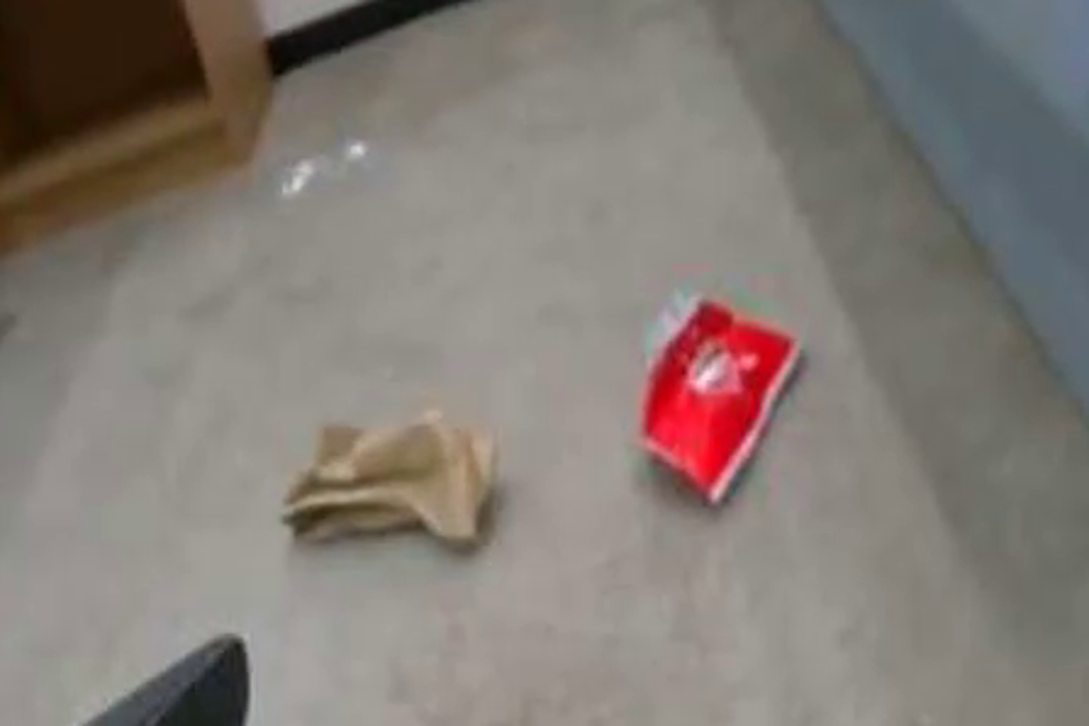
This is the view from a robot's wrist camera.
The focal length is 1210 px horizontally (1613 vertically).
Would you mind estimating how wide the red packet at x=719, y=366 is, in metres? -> Looks like 0.090 m.
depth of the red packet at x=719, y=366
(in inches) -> 36.1 in from the camera.
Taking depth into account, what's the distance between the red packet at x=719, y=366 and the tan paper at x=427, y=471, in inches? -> It's about 9.1 in.
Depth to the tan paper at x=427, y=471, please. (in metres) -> Roughly 0.918 m.
